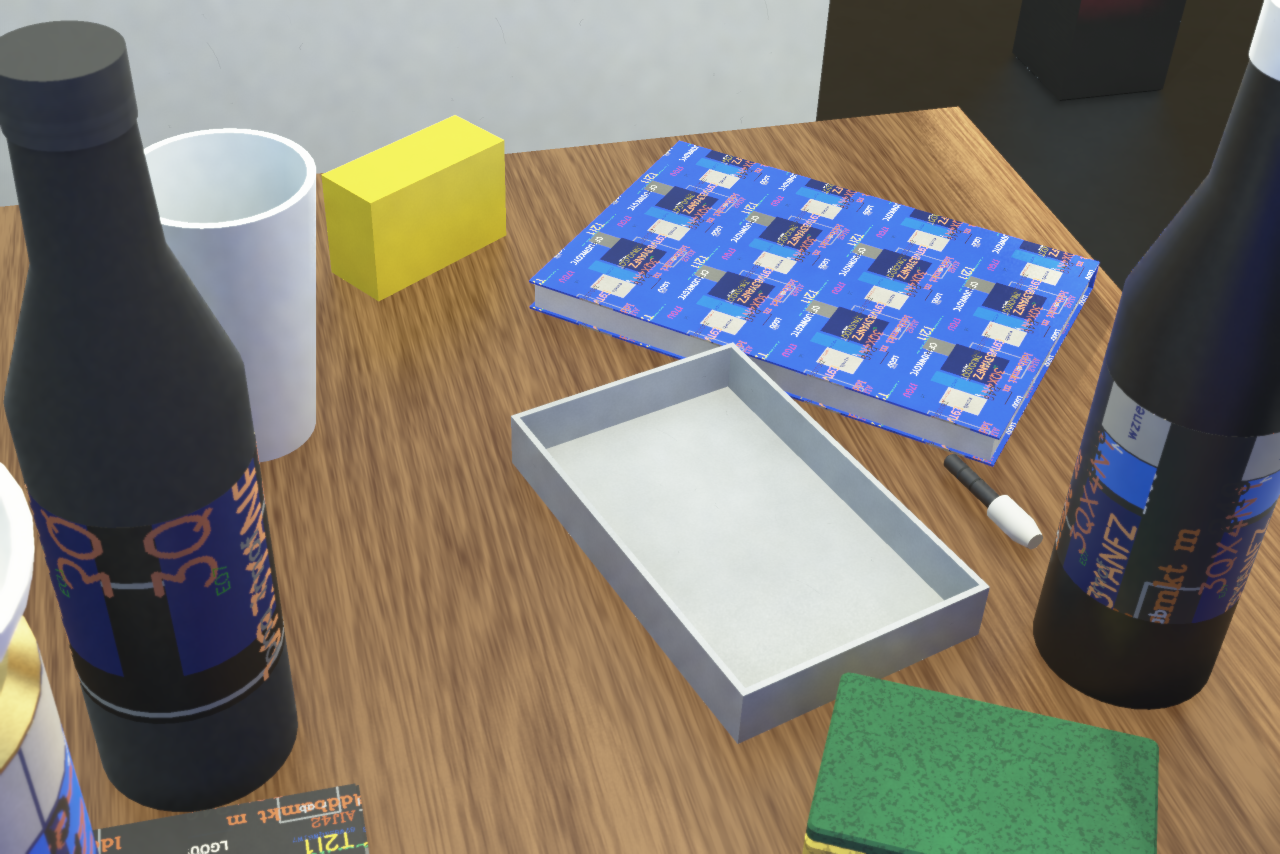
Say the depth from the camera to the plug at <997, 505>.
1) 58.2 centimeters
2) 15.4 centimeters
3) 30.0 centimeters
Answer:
1
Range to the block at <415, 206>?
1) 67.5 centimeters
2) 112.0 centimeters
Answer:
1
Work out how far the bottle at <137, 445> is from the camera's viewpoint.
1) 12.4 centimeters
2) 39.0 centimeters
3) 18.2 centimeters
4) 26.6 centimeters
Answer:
2
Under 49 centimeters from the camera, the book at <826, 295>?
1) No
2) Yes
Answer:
1
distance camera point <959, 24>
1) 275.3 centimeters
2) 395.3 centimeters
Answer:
1
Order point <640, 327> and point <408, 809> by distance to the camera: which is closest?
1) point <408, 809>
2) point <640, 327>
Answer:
1
